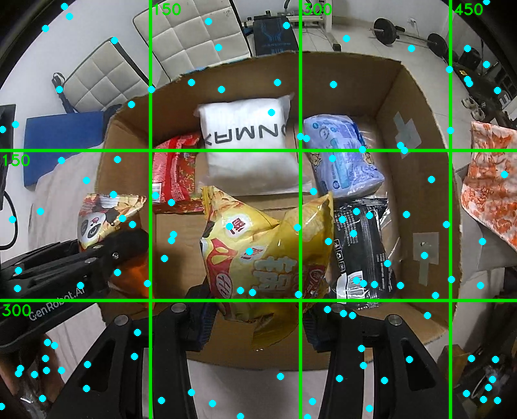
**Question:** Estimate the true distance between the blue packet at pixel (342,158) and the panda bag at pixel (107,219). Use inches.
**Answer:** about 8.1in

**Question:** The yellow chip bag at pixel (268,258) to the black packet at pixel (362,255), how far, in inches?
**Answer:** about 5.7in

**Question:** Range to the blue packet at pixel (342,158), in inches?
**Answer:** about 6.9in

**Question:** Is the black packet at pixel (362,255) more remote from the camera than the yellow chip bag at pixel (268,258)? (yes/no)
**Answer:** yes

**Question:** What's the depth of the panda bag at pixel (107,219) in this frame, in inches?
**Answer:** about 4.2in

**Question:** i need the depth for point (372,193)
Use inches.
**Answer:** about 7.5in

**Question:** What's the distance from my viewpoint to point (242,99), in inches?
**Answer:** about 7.6in

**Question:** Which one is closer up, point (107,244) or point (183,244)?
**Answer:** point (107,244)

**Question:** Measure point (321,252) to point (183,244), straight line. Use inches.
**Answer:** about 8.4in

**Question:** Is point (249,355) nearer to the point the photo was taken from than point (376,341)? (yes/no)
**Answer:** no

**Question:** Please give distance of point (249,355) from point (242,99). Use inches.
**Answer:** about 9.7in

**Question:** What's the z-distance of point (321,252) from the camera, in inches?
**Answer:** about 2.9in

